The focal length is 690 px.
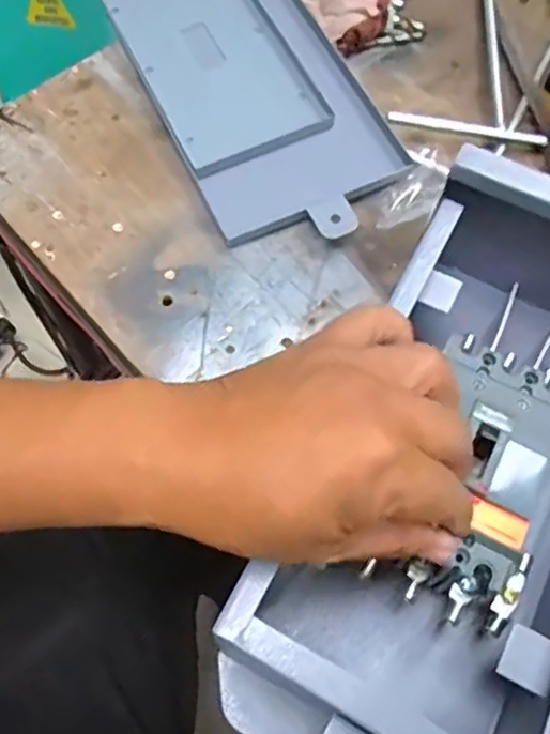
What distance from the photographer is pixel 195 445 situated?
263 mm

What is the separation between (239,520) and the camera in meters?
0.264

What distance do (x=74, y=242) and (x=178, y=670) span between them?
0.330 m

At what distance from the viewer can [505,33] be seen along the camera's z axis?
593 mm

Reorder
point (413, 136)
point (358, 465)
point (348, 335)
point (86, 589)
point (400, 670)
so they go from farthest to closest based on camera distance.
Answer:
point (413, 136) → point (86, 589) → point (400, 670) → point (348, 335) → point (358, 465)

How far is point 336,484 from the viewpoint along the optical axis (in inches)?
9.89

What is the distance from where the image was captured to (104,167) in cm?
54.2

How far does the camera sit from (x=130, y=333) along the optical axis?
478 mm

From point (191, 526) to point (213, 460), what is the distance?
3.1cm

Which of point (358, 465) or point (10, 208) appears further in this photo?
point (10, 208)

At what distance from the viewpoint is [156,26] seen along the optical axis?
60.2cm

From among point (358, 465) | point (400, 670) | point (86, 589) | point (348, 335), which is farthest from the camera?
point (86, 589)

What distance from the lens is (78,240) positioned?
1.656ft

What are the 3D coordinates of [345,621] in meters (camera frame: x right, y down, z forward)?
(0.040, 0.147, 0.400)

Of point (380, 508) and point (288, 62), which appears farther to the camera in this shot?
point (288, 62)

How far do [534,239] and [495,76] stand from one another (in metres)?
0.190

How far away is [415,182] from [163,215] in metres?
0.196

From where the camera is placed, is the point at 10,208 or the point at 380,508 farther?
the point at 10,208

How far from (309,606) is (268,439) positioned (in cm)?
18.5

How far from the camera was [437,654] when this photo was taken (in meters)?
0.391

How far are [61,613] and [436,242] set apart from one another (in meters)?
0.359

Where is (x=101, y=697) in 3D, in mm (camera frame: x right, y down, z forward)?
(-125, 237, 493)

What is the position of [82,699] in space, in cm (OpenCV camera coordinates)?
(-13.6, 23.6, 48.8)
